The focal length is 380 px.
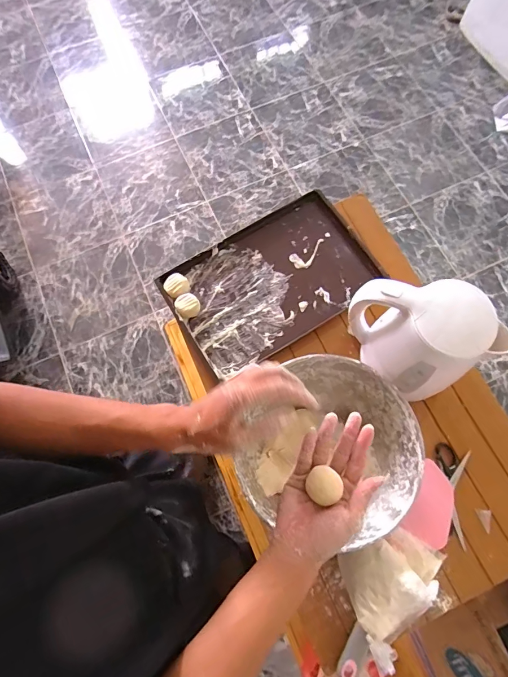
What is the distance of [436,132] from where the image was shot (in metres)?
1.705

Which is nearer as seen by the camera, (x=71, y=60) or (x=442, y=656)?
(x=442, y=656)

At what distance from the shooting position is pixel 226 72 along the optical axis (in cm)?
186.5

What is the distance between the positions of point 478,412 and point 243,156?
1.486 m

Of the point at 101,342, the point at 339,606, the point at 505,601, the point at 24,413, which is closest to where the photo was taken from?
the point at 24,413

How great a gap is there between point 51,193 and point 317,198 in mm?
1415

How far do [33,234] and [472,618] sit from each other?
1851 mm

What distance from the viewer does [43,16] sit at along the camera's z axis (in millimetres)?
2036

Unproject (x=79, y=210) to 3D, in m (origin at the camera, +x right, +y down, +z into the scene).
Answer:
(-0.749, -0.552, 1.641)

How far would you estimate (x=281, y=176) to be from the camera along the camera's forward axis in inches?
65.94

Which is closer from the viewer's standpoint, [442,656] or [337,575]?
[337,575]

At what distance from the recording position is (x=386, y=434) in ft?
1.970

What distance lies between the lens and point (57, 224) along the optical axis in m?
1.623

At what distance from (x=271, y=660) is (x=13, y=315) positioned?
1.514 metres

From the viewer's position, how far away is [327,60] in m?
1.854

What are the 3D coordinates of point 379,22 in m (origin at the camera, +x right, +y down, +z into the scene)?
(0.634, -1.600, 1.934)

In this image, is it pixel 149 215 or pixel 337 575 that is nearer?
pixel 337 575

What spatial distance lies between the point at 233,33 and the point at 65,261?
1.448m

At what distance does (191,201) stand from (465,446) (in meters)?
1.422

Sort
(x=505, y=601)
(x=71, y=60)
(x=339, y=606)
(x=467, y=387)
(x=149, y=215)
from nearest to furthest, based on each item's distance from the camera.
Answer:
(x=339, y=606)
(x=467, y=387)
(x=505, y=601)
(x=149, y=215)
(x=71, y=60)

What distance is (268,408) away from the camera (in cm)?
38.5

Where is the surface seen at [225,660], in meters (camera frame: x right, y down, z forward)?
(-0.026, 0.289, 0.342)

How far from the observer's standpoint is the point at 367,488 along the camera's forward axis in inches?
15.86
